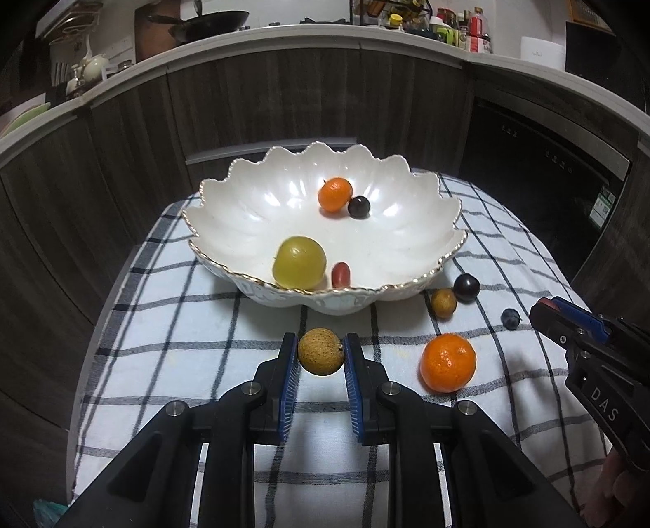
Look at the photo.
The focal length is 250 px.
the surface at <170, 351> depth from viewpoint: 18.2 cm
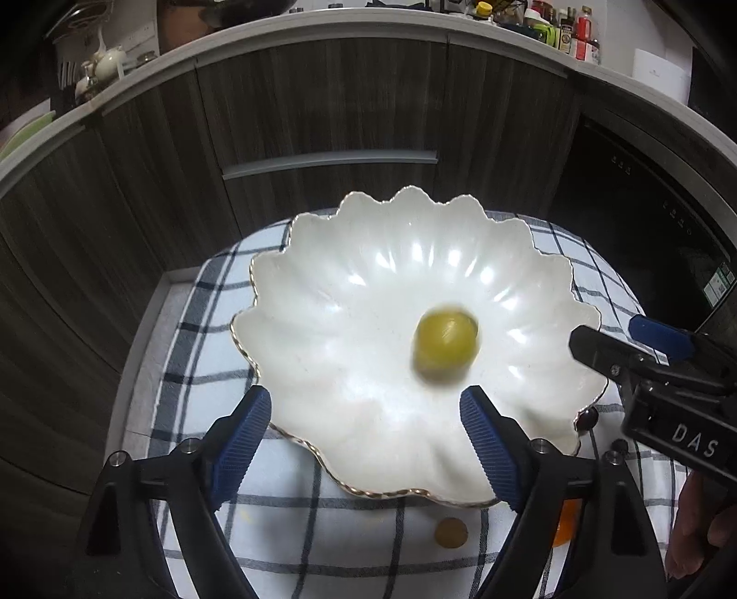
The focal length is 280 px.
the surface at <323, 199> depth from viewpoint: 74.7 cm
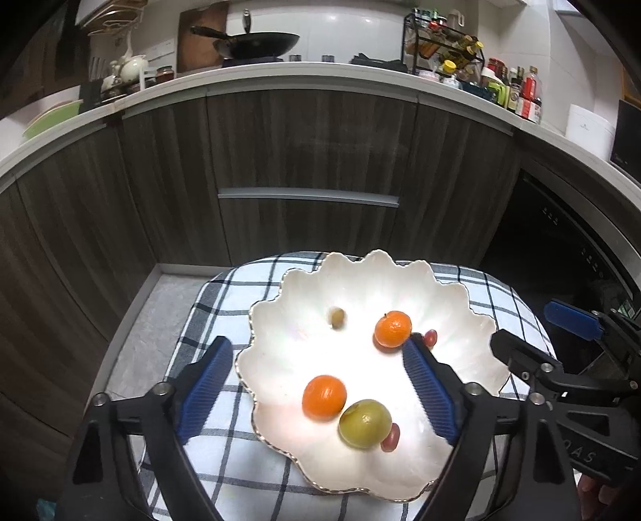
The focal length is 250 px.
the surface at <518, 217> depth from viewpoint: 59.1 cm
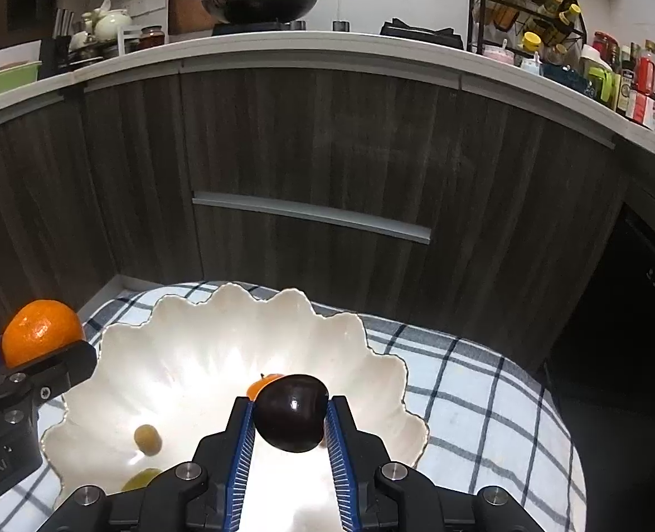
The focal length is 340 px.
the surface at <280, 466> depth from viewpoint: 23.8 cm
